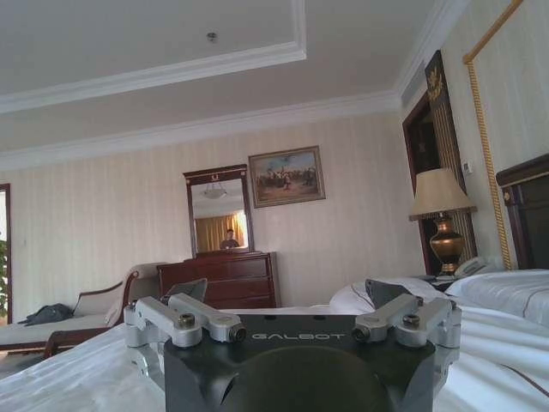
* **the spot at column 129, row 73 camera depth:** 286.0 centimeters
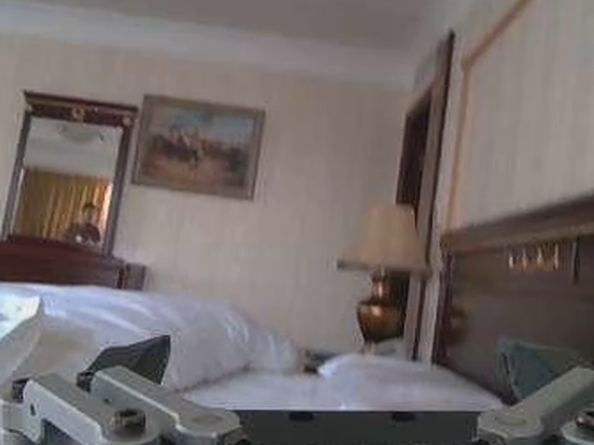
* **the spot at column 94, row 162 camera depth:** 430.1 centimeters
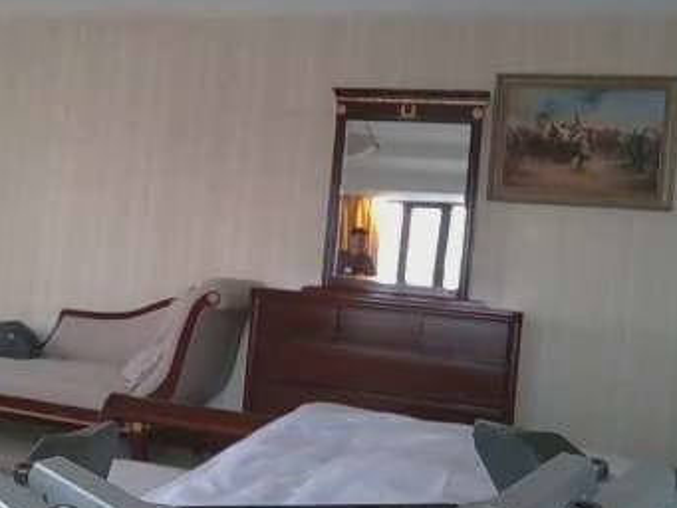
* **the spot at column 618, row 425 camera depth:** 348.4 centimeters
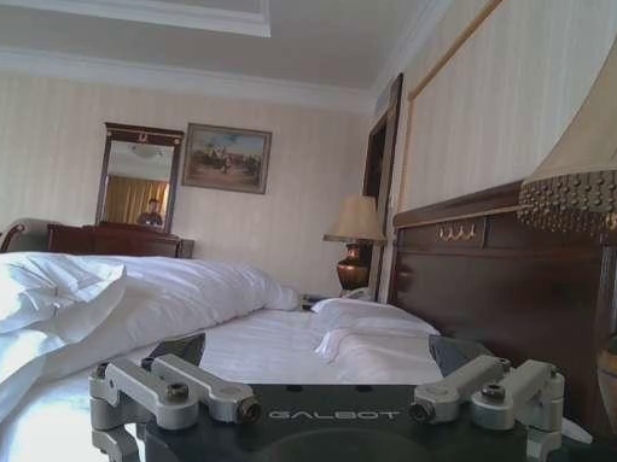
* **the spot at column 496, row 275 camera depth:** 144.1 centimeters
